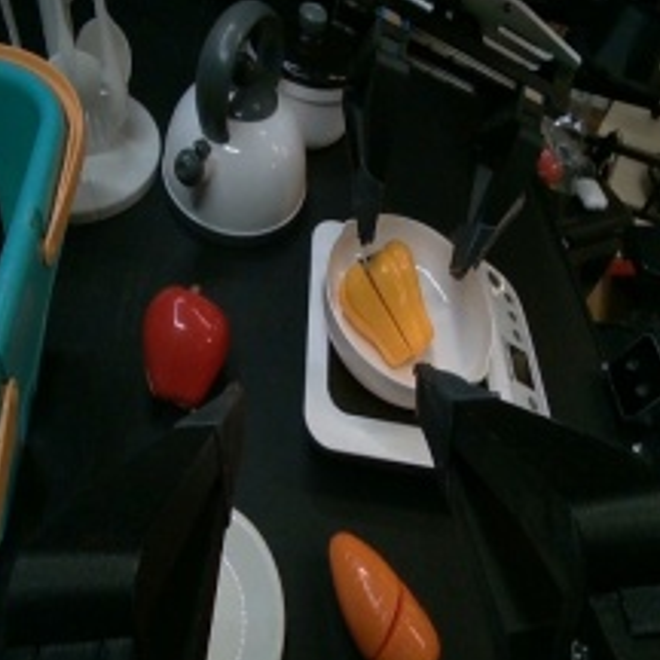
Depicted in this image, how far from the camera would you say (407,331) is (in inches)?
12.47

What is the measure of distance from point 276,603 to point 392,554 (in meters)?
0.082

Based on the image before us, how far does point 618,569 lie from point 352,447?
0.218 m

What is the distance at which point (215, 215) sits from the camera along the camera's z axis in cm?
38.3

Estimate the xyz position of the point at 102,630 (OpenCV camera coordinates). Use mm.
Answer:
(-33, 33, 69)

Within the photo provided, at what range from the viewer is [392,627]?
0.242 meters

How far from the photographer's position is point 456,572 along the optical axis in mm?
302

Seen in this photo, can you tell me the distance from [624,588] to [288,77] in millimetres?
455

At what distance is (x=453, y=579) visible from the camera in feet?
0.983

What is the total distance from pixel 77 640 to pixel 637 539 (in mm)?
84

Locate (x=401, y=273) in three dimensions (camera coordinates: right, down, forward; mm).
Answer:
(48, -28, 321)

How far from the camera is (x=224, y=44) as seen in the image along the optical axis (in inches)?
13.71

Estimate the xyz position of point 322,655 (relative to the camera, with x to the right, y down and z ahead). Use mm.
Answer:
(-4, 134, 262)

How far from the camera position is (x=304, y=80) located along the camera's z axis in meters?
0.465

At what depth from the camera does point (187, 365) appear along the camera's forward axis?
28.7cm

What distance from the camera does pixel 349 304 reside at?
320 millimetres
